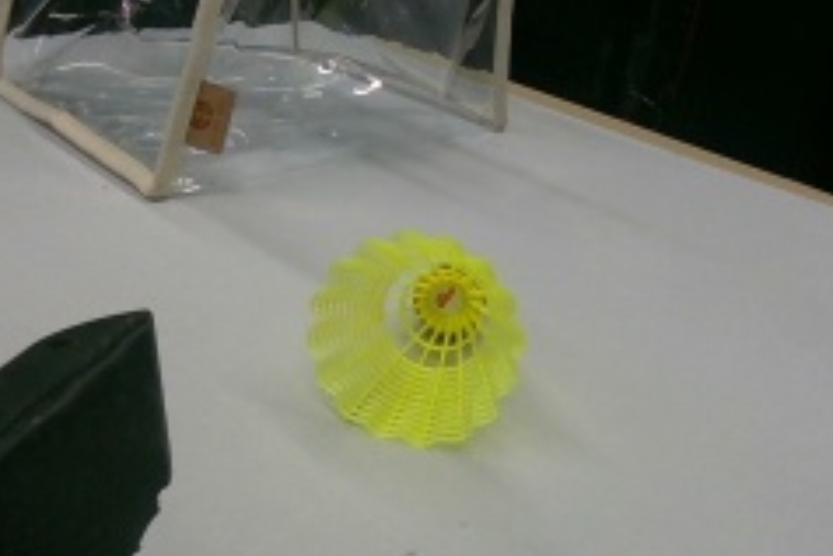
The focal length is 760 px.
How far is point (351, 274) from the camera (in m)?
0.237
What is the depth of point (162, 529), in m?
0.192
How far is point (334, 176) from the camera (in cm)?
40.7
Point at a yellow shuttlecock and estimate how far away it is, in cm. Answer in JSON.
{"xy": [414, 333], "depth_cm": 26.1}
